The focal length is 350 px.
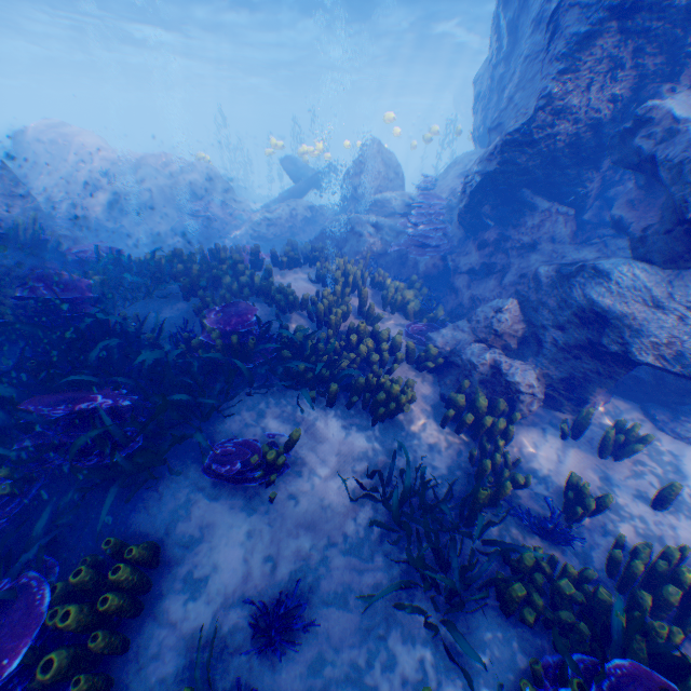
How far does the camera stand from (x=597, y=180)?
719 cm

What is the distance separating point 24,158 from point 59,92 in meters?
61.4

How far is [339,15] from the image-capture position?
23.1 metres

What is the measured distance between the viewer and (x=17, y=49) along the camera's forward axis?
3362cm

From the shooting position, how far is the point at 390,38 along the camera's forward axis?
27.1 meters

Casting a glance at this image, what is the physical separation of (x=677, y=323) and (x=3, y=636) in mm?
8307

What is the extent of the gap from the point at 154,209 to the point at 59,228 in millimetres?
7916

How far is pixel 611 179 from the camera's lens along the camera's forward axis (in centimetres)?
754

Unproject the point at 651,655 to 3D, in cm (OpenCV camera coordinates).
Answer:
(295, 299, 333)

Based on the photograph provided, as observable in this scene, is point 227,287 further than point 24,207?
No

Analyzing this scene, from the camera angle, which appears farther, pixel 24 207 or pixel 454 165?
pixel 454 165

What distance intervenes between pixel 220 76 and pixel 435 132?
117 feet

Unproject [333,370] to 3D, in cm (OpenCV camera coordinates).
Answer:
(-22, 45, 615)

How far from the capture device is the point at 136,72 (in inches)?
1661

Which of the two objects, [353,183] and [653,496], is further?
[353,183]

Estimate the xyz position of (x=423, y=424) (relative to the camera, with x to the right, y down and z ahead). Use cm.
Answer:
(138, 140, 608)

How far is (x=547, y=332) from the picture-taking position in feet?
20.2

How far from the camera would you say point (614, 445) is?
18.8 ft

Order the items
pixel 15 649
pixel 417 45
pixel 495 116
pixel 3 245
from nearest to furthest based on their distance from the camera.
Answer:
pixel 15 649 < pixel 3 245 < pixel 495 116 < pixel 417 45

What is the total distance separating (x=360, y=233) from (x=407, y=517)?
27.2 feet

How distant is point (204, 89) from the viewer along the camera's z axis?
169 feet

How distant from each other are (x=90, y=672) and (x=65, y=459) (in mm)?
2120

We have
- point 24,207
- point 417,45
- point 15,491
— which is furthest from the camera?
point 417,45
